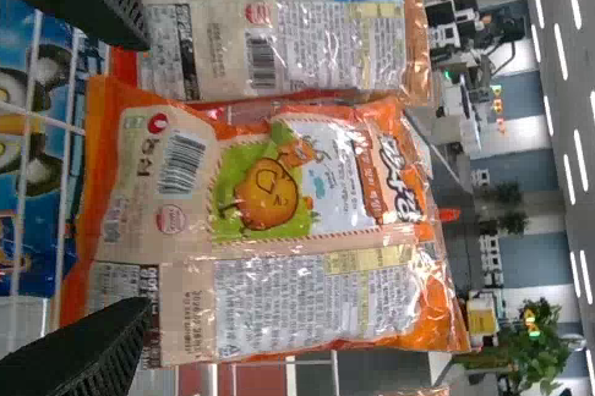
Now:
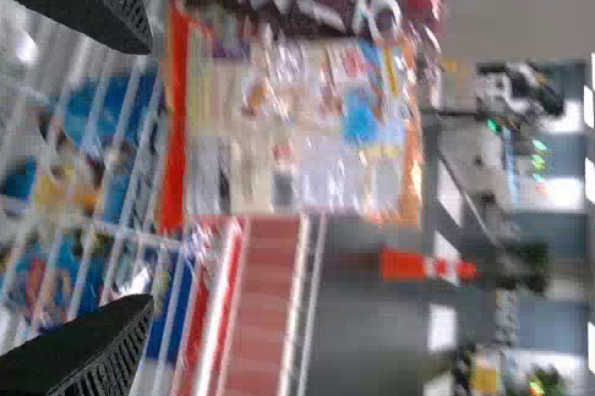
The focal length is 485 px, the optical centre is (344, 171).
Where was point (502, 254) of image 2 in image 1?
[477, 200]
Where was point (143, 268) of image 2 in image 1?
hidden
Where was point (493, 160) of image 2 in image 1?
[455, 109]
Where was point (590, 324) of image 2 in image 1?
[571, 252]
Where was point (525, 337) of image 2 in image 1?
[512, 276]
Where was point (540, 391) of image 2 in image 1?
[534, 322]
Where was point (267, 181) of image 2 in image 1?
[241, 50]
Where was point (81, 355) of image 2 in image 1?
on the gripper
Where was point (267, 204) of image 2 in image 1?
[251, 82]
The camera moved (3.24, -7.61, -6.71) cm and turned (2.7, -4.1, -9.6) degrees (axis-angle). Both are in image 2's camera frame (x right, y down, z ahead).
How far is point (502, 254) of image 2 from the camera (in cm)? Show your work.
In image 1: (477, 200)
Lens distortion: small
With the camera's turn undone = (477, 200) rotated by (-2.7, 4.1, 9.6) degrees = (507, 249)
Disparity in x = 507 - 502 = 5 px, too small to triangulate
Depth ≈ 620.9 cm
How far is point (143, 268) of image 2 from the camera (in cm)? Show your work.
In image 1: hidden, so can't triangulate
Depth ≈ 42.1 cm
